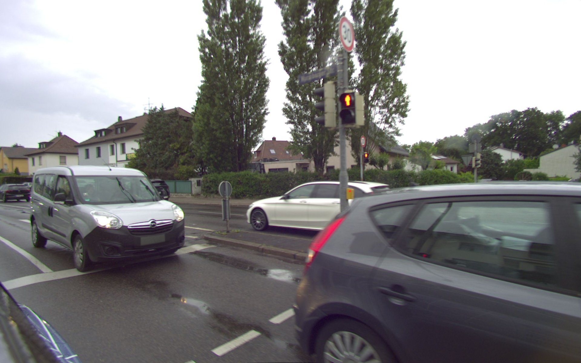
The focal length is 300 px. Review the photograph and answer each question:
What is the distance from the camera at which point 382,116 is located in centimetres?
1835

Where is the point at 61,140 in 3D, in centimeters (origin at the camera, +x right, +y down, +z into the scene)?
(-4317, -752, 5817)

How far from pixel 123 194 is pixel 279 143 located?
1991 inches

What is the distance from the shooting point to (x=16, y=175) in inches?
2266

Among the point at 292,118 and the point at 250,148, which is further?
the point at 250,148

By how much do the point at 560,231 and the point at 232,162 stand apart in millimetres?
20717

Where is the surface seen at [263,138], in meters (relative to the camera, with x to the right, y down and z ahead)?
(-1.53, -2.79, 20.72)

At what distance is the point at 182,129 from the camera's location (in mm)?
26448

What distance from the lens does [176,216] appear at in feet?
19.0

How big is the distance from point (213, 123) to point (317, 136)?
23.0 ft

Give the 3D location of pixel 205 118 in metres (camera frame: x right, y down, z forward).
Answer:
(-5.54, -4.14, 20.67)

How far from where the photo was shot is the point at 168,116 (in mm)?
26967

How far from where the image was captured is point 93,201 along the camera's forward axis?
251 inches

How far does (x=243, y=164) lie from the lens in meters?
22.1

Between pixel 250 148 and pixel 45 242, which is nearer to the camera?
pixel 45 242

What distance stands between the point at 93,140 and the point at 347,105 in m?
51.6

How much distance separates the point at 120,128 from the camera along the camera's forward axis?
41519 mm

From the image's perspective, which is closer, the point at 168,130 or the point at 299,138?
the point at 299,138

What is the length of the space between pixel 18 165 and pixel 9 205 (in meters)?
61.7

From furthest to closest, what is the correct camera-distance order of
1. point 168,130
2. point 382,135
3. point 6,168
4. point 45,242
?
point 6,168, point 168,130, point 382,135, point 45,242

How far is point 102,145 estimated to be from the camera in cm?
4149

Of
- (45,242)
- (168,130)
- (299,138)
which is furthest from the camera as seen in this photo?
(168,130)

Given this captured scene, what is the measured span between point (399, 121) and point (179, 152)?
20.0 metres
